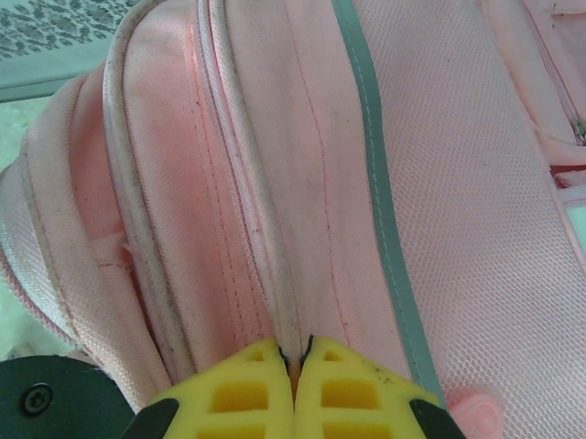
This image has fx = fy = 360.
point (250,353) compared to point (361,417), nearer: point (361,417)
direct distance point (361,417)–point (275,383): 0.018 m
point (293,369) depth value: 0.076 m
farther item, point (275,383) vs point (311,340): point (311,340)
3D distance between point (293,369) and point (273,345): 0.011 m
